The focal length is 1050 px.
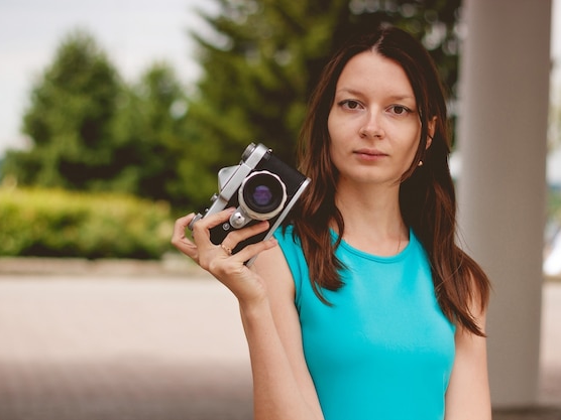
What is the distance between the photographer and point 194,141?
136 feet

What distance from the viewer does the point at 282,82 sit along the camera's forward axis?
35.5 meters

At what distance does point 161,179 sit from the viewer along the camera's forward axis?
41.8 metres

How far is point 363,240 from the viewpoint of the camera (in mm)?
2040

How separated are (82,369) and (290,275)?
886 centimetres

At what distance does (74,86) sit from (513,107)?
35910mm

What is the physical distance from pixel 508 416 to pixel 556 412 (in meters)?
0.50

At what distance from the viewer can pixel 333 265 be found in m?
1.93

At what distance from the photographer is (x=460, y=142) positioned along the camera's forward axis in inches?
347

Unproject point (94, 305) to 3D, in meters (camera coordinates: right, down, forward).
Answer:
(-3.03, 1.56, 17.06)

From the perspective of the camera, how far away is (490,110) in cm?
828

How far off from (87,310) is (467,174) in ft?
29.8

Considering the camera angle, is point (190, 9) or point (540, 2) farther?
point (190, 9)

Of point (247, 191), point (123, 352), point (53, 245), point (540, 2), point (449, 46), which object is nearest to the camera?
point (247, 191)

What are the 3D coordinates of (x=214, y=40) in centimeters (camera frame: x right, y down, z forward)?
(-256, -658, 4073)

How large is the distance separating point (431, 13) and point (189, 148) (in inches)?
443

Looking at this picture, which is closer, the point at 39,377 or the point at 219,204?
the point at 219,204

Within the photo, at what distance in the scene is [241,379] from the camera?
10.2 m

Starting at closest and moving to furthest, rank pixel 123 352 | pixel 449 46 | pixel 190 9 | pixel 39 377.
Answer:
pixel 39 377, pixel 123 352, pixel 449 46, pixel 190 9

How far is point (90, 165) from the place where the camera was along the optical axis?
41294mm

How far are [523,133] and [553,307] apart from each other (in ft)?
34.1

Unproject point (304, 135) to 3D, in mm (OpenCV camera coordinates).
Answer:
(48, -151, 2131)

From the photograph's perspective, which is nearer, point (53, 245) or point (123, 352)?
point (123, 352)
